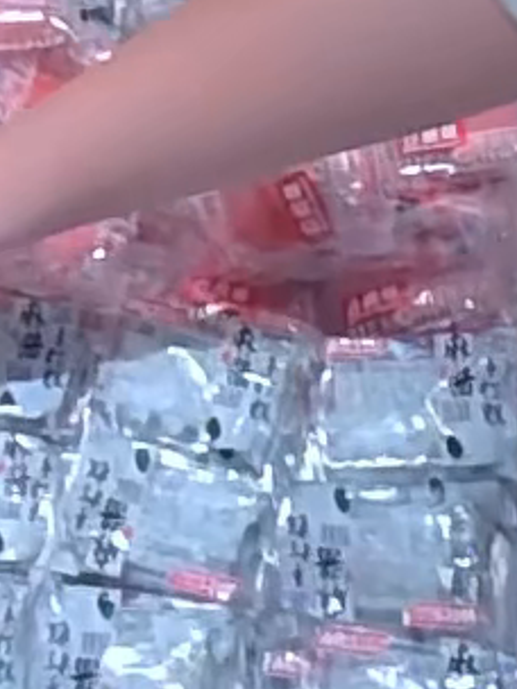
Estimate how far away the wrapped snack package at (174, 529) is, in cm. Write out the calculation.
Opposite edges: (62, 497), (262, 538)
Physical size ≈ 9.2 cm
Apparent size = √((262 - 62)² + (538 - 497)²) = 204 px
Focal length ≈ 1280 px
Depth = focal length × physical size / apparent size = 1280 × 9.2 / 204 = 57.7 cm
